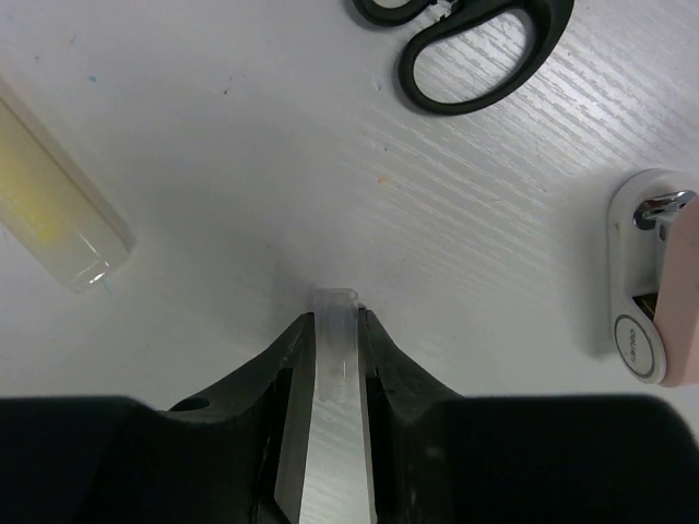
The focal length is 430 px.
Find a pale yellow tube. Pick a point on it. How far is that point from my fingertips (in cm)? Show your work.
Where the fingertips would meet: at (336, 321), depth ≈ 14.9 cm
Pale yellow tube: at (47, 213), depth ≈ 12.6 cm
Forward = object depth - fingertip depth = 12.6 - 14.9 = -2.3 cm
Right of the fingertips ≈ -8.4 cm
Down from the fingertips ≈ -3.4 cm
Distance = sqrt(forward^2 + right^2 + down^2) = sqrt((-2.3)^2 + (-8.4)^2 + (-3.4)^2) = 9.3 cm
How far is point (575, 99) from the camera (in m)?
0.125
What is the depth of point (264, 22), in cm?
11.7
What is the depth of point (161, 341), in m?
0.151
